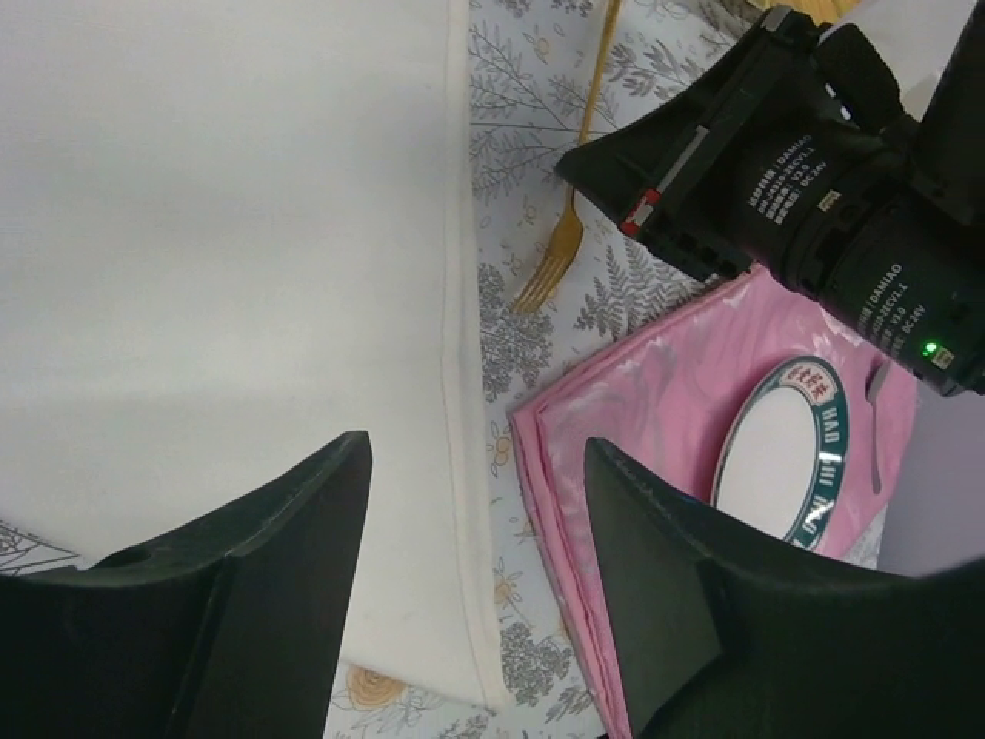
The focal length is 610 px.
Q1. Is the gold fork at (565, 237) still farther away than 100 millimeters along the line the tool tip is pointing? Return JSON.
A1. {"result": true}

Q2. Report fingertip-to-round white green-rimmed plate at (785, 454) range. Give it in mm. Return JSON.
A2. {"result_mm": 443}

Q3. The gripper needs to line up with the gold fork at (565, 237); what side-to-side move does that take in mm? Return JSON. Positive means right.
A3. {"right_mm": 48}

